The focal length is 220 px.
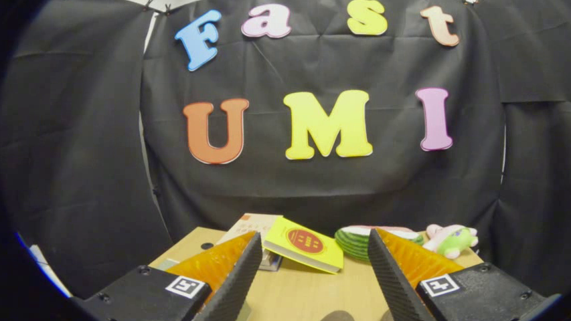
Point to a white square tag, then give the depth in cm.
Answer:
[185, 286], 7.3 cm

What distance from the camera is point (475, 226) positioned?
77.7 cm

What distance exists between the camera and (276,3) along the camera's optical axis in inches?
32.54

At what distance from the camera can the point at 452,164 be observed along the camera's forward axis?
2.545 feet

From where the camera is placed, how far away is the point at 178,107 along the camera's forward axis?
1.006m

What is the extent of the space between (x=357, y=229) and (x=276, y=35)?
0.978m

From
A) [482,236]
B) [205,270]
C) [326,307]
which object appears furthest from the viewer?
[482,236]

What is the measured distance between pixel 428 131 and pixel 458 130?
0.170 m

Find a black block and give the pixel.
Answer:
(146, 305)

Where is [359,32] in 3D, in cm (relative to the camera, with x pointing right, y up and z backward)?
(30.7, 65.1, -77.3)

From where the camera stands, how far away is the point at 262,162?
36.93 inches

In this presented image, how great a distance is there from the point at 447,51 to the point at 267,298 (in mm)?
1338

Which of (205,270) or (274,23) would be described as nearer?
(205,270)

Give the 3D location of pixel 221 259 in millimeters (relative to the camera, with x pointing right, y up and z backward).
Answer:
(-39, -66, -113)

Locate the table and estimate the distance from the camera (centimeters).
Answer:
(294,302), 48.9 centimeters

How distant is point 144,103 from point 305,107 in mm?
895

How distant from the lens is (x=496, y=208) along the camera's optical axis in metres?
0.719

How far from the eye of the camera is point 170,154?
40.19 inches

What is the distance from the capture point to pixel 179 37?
37.25 inches

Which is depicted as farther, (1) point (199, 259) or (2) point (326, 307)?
(2) point (326, 307)
